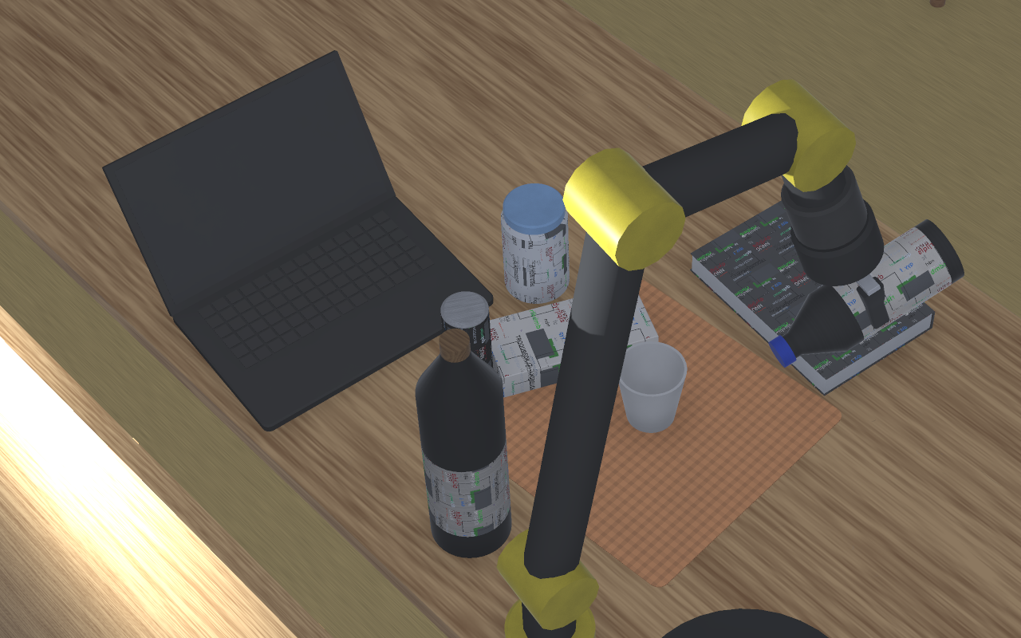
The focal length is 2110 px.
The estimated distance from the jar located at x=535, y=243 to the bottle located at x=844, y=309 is 46 centimeters.
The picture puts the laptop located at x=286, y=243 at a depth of 253 centimeters.
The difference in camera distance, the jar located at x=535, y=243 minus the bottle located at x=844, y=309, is 35 centimeters.
